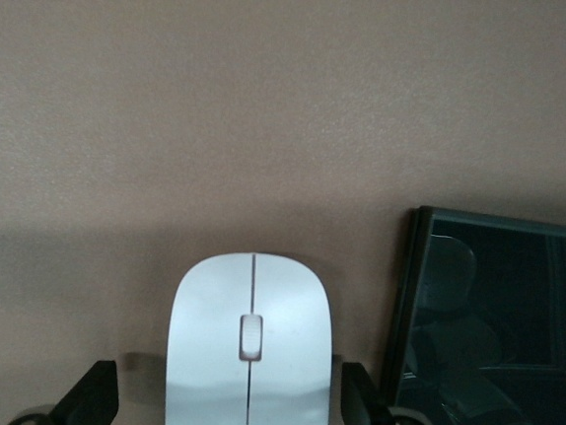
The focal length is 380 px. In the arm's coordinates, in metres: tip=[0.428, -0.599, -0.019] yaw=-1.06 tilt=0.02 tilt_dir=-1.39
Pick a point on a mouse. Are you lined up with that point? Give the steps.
Mouse: at (248, 372)
Where the gripper would land: (229, 385)
Error right in the image ≈ 0.009 m
Error up in the image ≈ 0.022 m
Image right, in the arm's axes = (cos(yaw), sin(yaw)) = (cos(-1.06), sin(-1.06)) = (0.489, -0.872)
Image up, in the arm's axes = (-sin(yaw), cos(yaw)) = (0.872, 0.489)
Move = error right * image right + error up * image up = 0.009 * (0.489, -0.872) + 0.022 * (0.872, 0.489) = (0.024, 0.003) m
Target = tip + move = (0.428, -0.599) + (0.024, 0.003) = (0.452, -0.596) m
Distance to move = sqrt(0.024^2 + 0.003^2) = 0.024 m
Lined up (within 0.02 m)? 0.024 >= 0.02, so no
